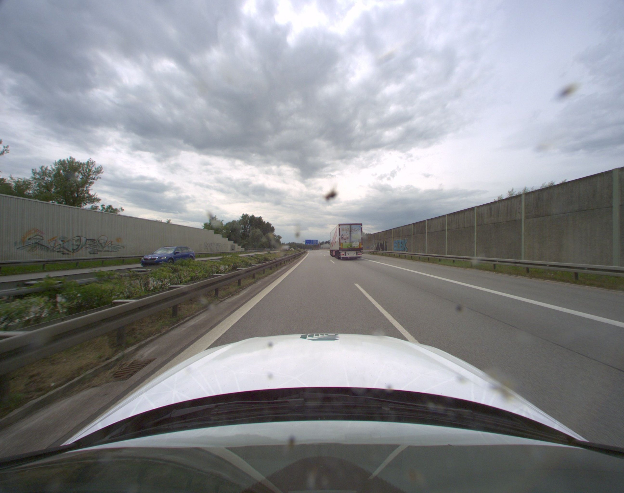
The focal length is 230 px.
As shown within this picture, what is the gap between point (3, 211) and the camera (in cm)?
1367

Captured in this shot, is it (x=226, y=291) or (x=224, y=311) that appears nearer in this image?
(x=224, y=311)

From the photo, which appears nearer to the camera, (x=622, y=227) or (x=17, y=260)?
(x=622, y=227)

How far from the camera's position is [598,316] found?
4.67 m

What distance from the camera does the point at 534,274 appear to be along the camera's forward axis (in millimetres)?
10024

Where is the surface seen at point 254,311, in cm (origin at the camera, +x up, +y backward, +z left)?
(-158, -561, 150)

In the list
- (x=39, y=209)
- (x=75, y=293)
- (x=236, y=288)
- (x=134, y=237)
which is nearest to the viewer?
(x=75, y=293)

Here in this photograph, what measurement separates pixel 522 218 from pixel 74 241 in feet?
99.0

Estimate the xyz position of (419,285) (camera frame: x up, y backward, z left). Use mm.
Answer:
(-1455, -8529, -3773)

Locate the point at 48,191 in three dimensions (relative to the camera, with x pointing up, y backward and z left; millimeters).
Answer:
(8573, -37481, 43004)

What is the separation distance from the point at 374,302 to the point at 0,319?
6320mm

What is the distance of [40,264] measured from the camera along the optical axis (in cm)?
1397

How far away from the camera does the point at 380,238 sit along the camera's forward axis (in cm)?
4437

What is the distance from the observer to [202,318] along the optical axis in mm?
5192

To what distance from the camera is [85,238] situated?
18553mm

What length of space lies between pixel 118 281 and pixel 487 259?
51.0 ft

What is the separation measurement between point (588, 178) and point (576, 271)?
14.5 feet

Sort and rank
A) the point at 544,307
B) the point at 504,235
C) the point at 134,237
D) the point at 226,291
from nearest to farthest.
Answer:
the point at 544,307, the point at 226,291, the point at 504,235, the point at 134,237

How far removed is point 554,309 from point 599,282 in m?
4.96

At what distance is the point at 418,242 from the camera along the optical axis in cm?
2714

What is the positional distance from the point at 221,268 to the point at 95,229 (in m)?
18.5

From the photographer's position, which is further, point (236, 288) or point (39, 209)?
point (39, 209)

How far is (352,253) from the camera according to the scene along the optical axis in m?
24.7
